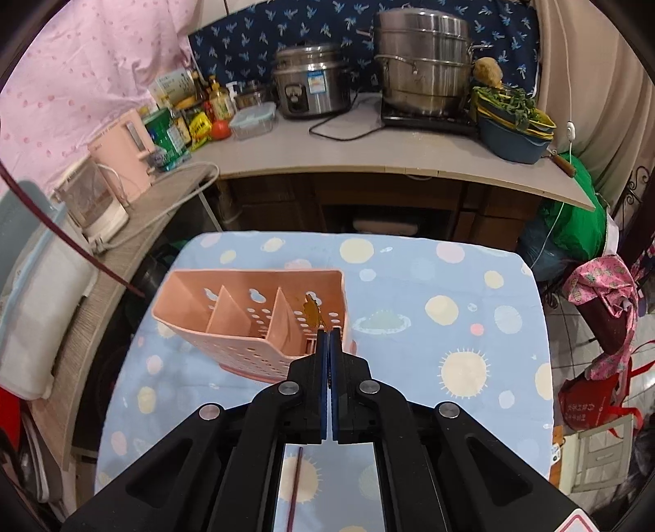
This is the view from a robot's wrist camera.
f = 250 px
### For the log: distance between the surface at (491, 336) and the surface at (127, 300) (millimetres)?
893 mm.

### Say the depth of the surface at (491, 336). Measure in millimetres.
283 mm.

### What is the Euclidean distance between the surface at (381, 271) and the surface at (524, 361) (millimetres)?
252 mm.

